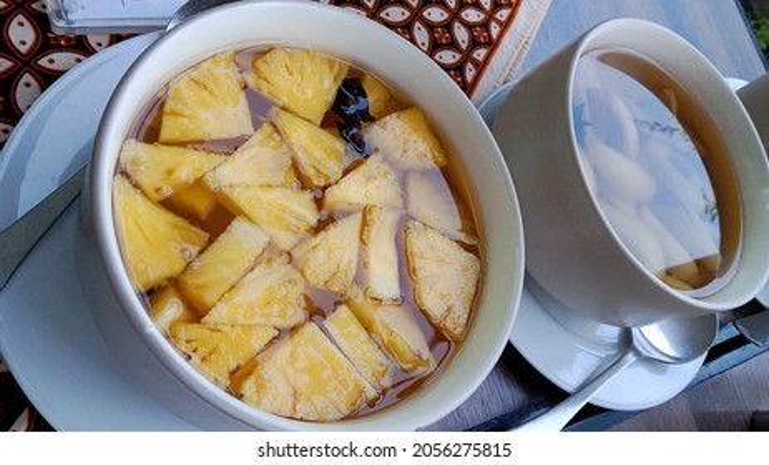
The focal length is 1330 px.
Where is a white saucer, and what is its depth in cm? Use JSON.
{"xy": [585, 341], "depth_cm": 58.3}
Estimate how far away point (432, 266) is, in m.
0.53
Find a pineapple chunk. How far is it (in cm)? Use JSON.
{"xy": [306, 379], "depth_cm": 48.7}
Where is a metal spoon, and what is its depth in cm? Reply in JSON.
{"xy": [640, 347], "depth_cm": 59.0}
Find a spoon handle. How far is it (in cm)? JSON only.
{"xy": [578, 397], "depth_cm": 56.2}
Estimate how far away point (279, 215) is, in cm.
50.3
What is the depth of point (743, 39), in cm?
72.9
